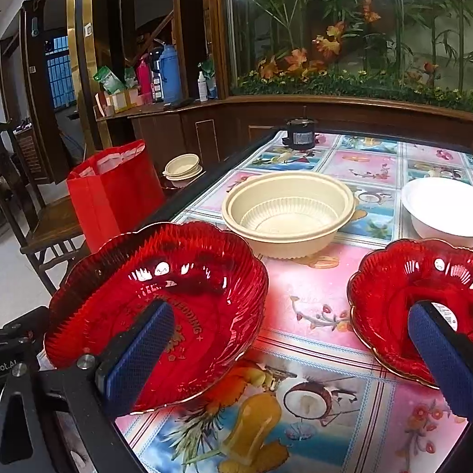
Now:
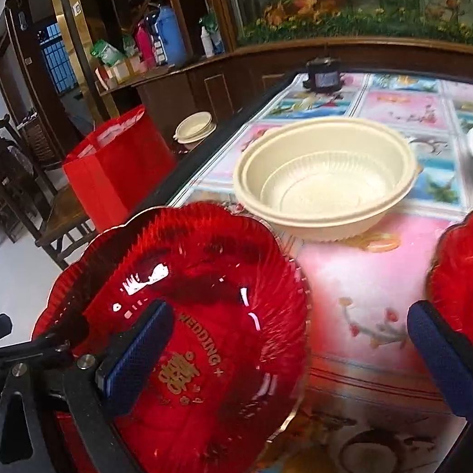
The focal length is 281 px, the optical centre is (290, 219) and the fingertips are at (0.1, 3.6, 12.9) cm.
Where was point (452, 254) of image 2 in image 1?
[373, 270]
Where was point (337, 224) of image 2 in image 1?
[291, 241]
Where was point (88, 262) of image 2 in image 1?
[101, 257]
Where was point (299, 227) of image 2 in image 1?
[266, 243]
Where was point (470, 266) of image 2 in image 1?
[389, 279]
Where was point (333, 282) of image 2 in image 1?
[286, 286]
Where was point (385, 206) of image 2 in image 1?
[326, 232]
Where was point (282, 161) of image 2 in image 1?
[259, 201]
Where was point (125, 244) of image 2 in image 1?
[133, 247]
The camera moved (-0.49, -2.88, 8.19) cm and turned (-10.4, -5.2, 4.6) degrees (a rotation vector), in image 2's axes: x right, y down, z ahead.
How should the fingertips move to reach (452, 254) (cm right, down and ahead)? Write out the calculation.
Same point in image 1: (373, 270)
Lens distortion: too large to triangulate
Depth ≈ 15.5 cm
Right of the camera ≈ 10.2 cm
Down from the camera ≈ 2.2 cm
Offset = (right, down, depth) − fingertips = (10.2, 2.2, 15.5) − (0.1, 3.6, 12.9) = (10.1, -1.4, 2.6) cm
Is that point where the fingertips would close? no
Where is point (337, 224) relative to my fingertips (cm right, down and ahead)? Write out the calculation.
Same point in image 1: (291, 241)
Lens distortion: small
Corrected for the turn = (291, 241) rotated by (10.4, 5.2, -4.6) degrees = (316, 189)
Shift in y = 189 − 224 = -35 px
Pixels from centre = 189 − 219 = -30 px
Depth = (focal length × move down − pixels from centre × move ahead) ÷ shift = (281 × (-2.88) − (-30) × 8.19) ÷ (-35) = (-809.28 − (-245.7)) ÷ (-35) = -563.58 ÷ (-35) = 16.1 cm
Right of the camera = (x − centre x) × depth ÷ focal length = (337 − 290) × 16.1 ÷ 281 = 2.7 cm
Down from the camera = (y − centre y) × depth ÷ focal length = (224 − 219) × 16.1 ÷ 281 = 0.3 cm
Offset = (right, down, depth) − fingertips = (2.7, 0.3, 16.1) − (0.1, 3.6, 12.9) = (2.6, -3.3, 3.2) cm
Is that point where the fingertips would close? no
